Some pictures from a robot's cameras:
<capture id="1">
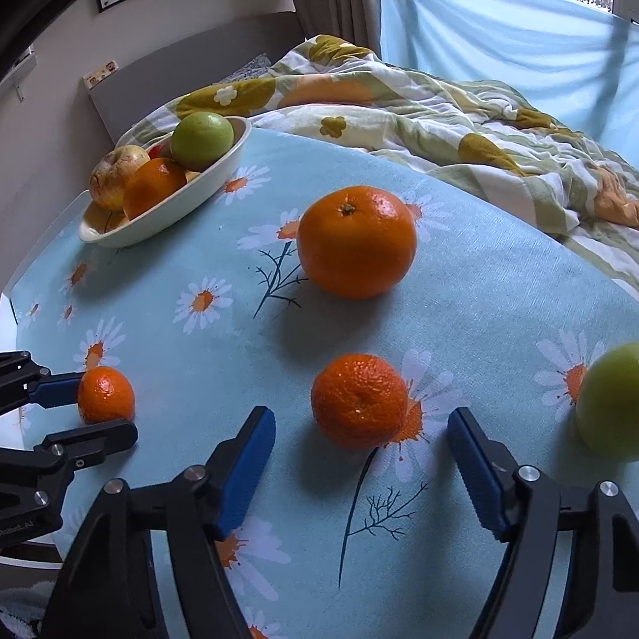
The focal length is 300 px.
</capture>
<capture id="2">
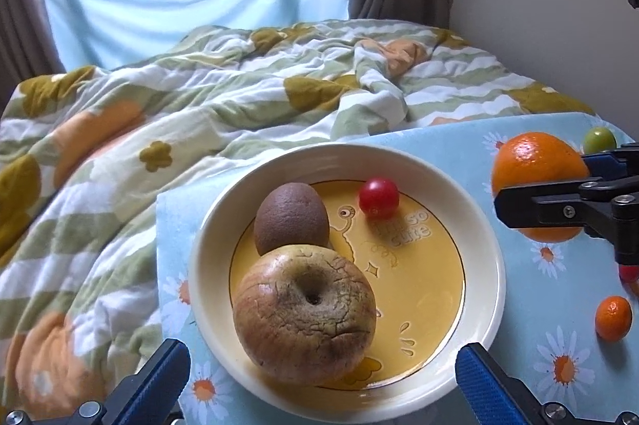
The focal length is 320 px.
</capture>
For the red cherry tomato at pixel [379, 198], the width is 1.2 inches.
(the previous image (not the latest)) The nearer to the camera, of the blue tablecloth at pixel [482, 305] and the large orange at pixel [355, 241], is the large orange.
